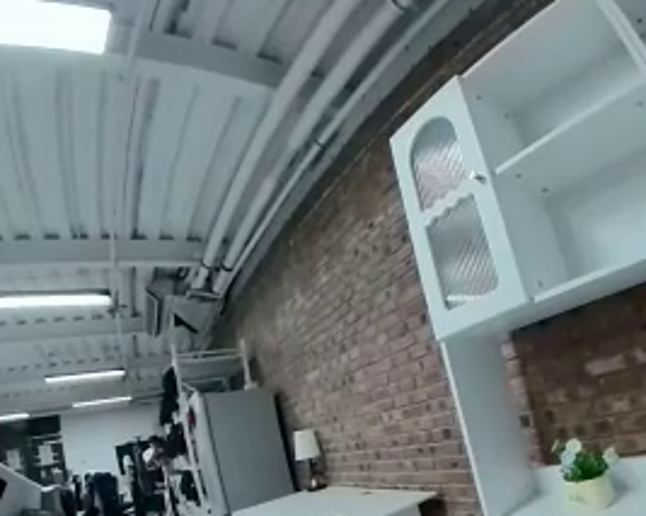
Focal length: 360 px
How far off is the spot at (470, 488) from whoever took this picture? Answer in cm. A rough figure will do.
I'd estimate 111 centimeters.
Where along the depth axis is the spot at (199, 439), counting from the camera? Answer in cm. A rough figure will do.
It's about 261 centimeters away.
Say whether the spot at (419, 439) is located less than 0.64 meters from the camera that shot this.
no
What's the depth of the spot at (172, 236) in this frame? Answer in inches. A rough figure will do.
Roughly 141 inches.
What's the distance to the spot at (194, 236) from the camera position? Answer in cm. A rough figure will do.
Close to 366 centimeters.
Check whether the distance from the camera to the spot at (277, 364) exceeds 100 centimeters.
yes
